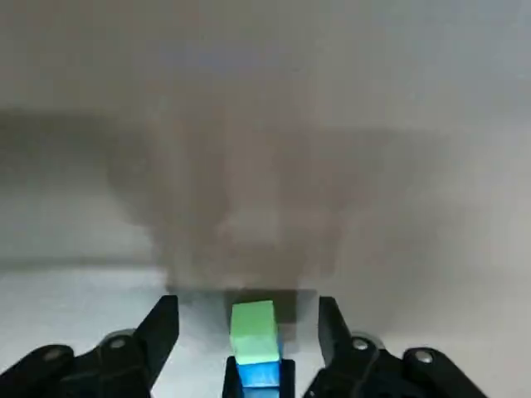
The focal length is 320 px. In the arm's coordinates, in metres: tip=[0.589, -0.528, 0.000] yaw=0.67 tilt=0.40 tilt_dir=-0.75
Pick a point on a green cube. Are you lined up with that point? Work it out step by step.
Green cube: pixel (253, 326)
Spot straight below the gripper: (249, 307)
Gap right in the image: about 0.001 m
Gap up in the image: about 0.013 m, after correcting for the viewing angle (in raw pixels, the point is below the landing spot)
Image right, in the arm's axes = (cos(yaw), sin(yaw)) = (cos(0.67), sin(0.67)) = (0.784, 0.621)
Image up, in the arm's axes = (-sin(yaw), cos(yaw)) = (-0.621, 0.784)
Move = gap right * image right + gap up * image up = 0.001 * (0.784, 0.621) + 0.013 * (-0.621, 0.784) = (-0.007, 0.011) m
New position = tip + move = (0.589, -0.528) + (-0.007, 0.011) = (0.582, -0.517) m
Distance to move = sqrt((-0.007)^2 + 0.011^2) = 0.013 m
Lined up (within 0.02 m)? 0.013 < 0.02, so yes
